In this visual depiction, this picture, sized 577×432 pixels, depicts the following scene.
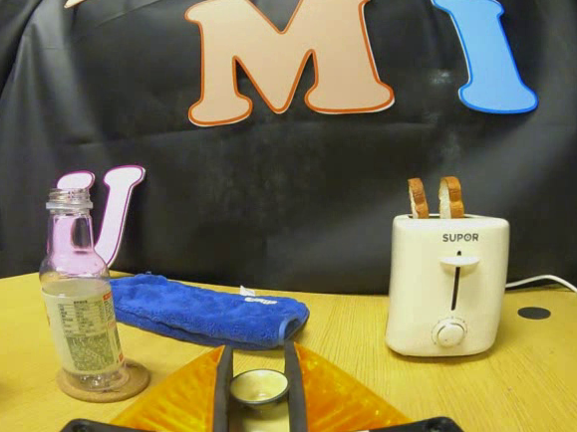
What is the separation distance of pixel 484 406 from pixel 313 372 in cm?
22.7

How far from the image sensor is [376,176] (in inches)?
23.37

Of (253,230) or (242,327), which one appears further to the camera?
(253,230)

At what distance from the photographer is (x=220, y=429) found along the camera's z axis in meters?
0.076

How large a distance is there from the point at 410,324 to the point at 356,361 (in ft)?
0.262

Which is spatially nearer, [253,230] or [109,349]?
[109,349]

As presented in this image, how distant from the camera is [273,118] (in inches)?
23.34

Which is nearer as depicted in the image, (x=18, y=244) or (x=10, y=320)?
(x=10, y=320)

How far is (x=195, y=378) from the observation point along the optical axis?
111 millimetres

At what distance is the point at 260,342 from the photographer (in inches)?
14.11

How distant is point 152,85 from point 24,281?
624mm

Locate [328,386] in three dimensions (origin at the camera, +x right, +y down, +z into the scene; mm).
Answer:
(17, 74, 106)

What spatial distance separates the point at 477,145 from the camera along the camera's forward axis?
541 millimetres

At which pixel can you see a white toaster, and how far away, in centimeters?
(447, 285), 31.2 centimeters

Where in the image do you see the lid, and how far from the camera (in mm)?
[259, 387], 118 mm

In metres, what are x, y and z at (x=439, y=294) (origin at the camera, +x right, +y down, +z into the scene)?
(0.170, 0.098, 0.318)

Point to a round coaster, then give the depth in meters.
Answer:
(134, 382), 0.249 meters

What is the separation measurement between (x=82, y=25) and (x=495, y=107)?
1.171 m

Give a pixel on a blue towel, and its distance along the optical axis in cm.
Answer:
[208, 312], 41.1 cm

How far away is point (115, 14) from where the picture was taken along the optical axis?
642mm

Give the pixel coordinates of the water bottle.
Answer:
(81, 314)

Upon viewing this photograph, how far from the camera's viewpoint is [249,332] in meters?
0.360
